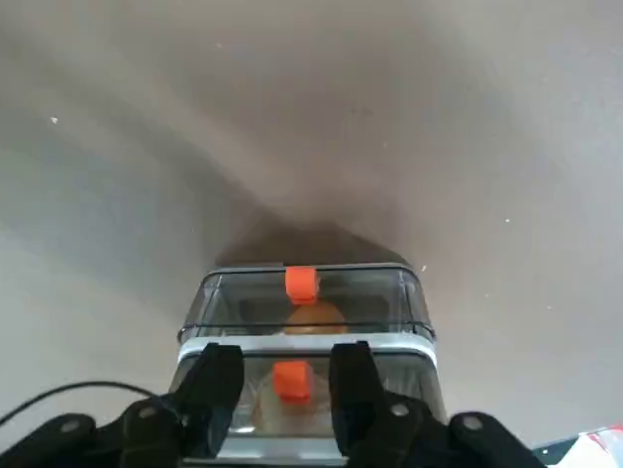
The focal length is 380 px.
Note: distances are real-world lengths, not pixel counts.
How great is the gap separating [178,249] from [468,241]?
0.538 ft

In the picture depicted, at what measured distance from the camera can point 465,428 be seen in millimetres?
90

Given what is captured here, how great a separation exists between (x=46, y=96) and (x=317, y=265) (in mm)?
155

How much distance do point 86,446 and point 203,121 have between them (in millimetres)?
132

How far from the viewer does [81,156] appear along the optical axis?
18.9 cm

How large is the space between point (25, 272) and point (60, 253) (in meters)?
0.036

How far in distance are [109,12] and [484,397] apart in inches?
13.63

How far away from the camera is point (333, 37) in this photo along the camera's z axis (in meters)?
0.149

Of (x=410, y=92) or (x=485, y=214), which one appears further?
(x=485, y=214)

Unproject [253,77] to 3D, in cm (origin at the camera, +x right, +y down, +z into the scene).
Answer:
(-2.4, -6.5, 16.1)

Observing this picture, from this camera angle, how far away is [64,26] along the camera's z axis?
0.152 metres

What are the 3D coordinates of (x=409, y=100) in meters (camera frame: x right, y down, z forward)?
(0.042, -0.057, 0.162)

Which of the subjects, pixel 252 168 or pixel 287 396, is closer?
pixel 287 396

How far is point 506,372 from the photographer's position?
0.282m

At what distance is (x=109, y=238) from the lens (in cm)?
22.2

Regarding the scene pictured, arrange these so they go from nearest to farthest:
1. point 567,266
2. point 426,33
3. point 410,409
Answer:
point 410,409
point 426,33
point 567,266

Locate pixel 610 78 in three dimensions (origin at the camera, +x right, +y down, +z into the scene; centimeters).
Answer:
(11.9, -6.2, 15.2)

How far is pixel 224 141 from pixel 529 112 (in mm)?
135

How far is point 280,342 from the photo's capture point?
184 mm

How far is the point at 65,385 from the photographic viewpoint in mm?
333

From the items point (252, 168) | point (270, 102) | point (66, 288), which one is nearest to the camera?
point (270, 102)

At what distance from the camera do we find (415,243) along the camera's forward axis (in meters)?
0.210

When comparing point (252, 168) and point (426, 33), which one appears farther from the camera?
point (252, 168)
